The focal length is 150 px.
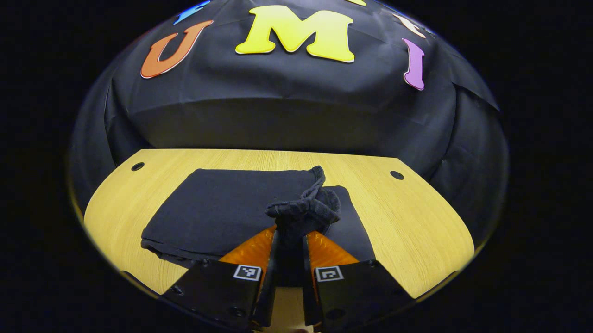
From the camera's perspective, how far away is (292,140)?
1.490 ft

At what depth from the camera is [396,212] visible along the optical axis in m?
0.271

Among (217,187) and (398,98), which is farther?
(398,98)

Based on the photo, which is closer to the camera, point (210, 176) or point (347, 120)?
point (210, 176)

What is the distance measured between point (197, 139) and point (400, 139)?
767 mm

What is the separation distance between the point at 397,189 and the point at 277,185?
0.336 meters

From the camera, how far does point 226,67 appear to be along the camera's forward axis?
0.283 meters

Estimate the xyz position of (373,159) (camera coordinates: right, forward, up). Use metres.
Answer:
(0.292, 0.503, 0.041)

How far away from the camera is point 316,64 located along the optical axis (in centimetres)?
31.4

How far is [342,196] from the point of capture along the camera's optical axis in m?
0.269

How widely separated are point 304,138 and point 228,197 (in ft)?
1.036

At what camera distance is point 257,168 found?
35.8 cm

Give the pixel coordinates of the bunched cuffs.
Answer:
[306,210]

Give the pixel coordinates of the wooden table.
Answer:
[417, 231]

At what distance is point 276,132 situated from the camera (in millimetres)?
430

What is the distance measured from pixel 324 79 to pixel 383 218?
0.426 metres

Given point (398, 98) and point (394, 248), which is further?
point (398, 98)

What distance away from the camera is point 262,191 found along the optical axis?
241 mm

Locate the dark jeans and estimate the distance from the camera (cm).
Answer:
[222, 208], 20.0 cm

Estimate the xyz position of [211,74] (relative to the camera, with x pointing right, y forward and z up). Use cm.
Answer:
(-23.8, 28.5, 30.7)
